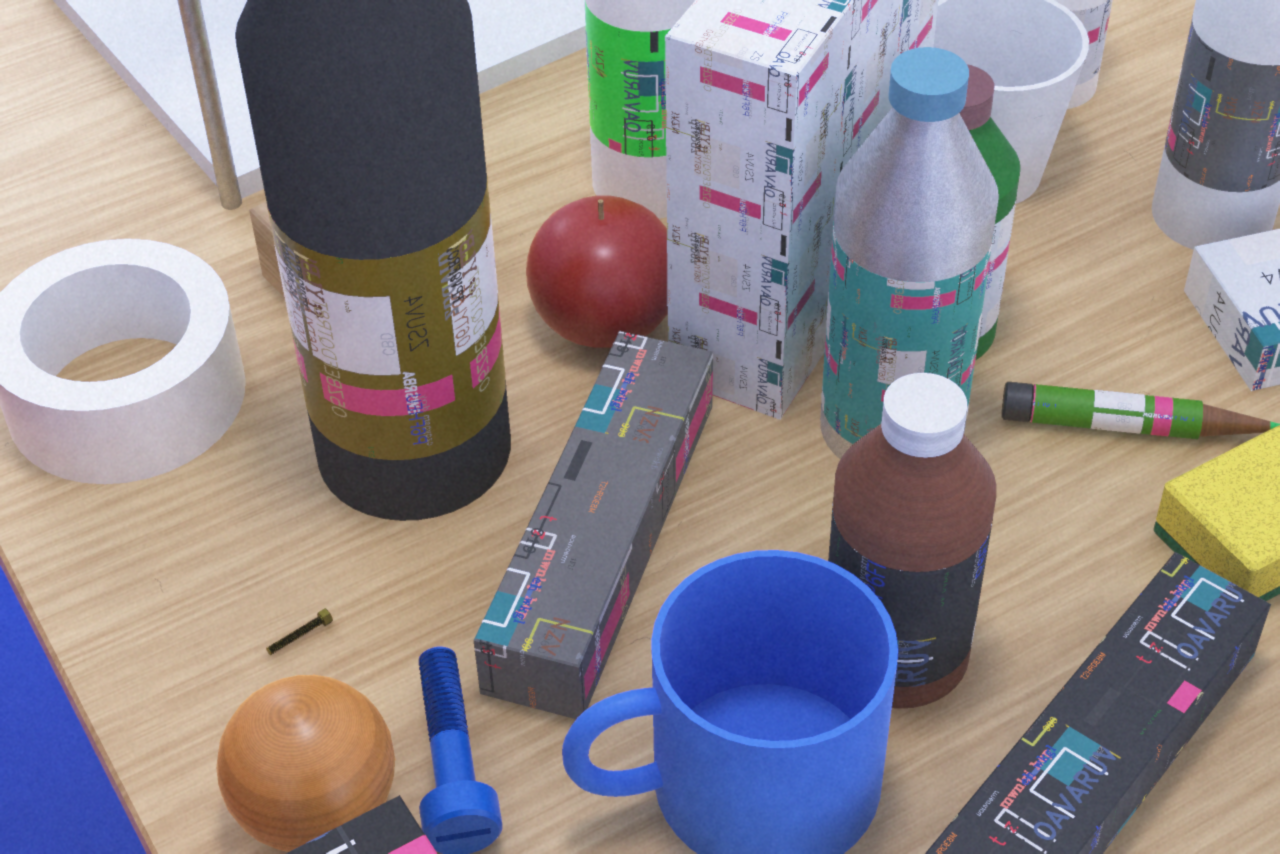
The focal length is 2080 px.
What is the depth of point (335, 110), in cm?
74.5
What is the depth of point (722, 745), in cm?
73.2
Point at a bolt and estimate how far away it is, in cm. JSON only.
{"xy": [457, 791], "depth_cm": 78.0}
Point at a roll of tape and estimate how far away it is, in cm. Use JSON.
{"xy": [132, 408], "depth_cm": 89.8}
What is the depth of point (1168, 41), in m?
1.137
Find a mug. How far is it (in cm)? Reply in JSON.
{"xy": [761, 681], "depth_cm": 84.2}
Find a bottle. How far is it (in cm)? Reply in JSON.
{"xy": [907, 249], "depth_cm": 82.4}
